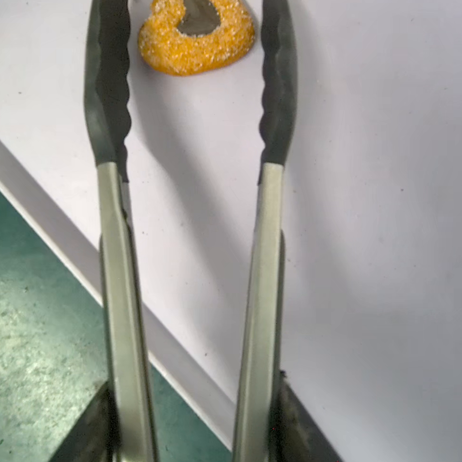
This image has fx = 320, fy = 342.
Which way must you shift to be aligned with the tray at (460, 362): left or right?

right

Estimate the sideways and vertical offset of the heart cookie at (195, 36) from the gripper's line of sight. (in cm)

0.1 to the right, 9.3 up

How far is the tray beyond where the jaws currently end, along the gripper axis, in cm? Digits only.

4.5

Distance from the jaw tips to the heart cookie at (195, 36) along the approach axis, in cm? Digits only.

10.6

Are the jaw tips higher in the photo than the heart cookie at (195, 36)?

no

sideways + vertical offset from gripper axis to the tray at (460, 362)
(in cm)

12.5 to the right, 3.5 down

